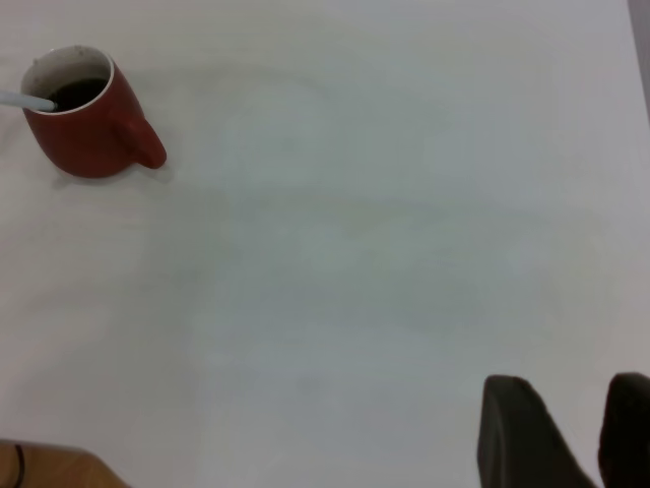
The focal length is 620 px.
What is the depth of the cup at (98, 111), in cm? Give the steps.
Real size ≈ 10.0 cm
Edge pixels: (48, 157), (129, 85)
Size in the image = √((129 − 48)² + (157 − 85)²) = 108 px
Depth = focal length × real size ÷ size in the image = 620 × 10.0 ÷ 108 = 57.4 cm
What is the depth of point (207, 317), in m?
0.510
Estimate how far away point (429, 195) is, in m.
0.564
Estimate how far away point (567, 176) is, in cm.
57.3
